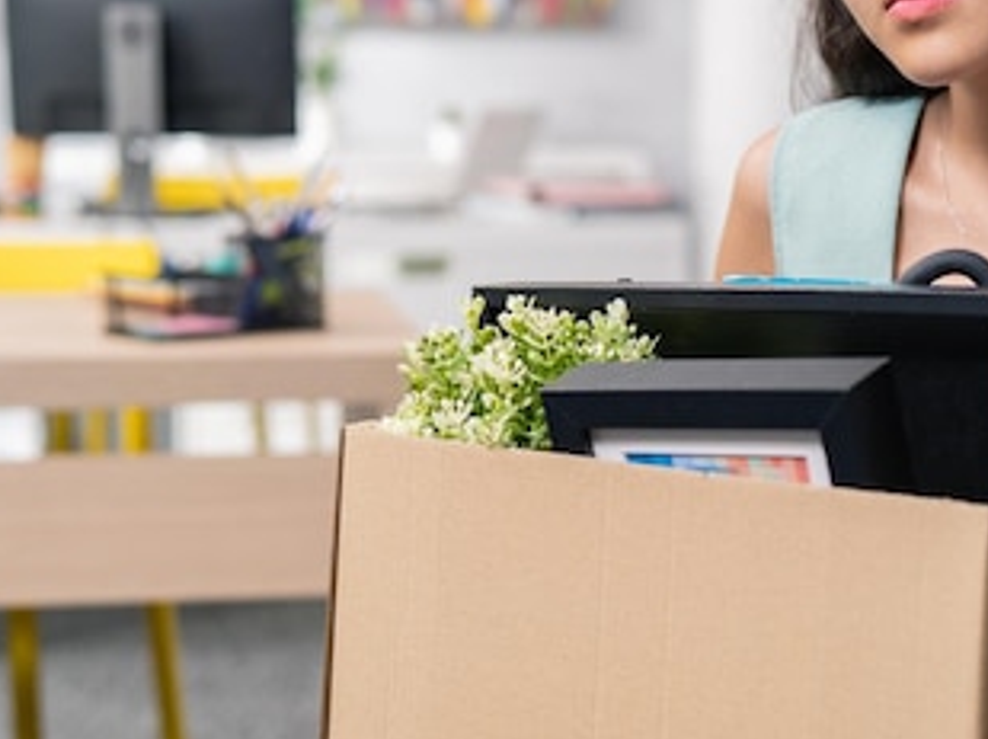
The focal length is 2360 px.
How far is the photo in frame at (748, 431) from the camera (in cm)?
96.3
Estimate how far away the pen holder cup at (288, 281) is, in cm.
254.9
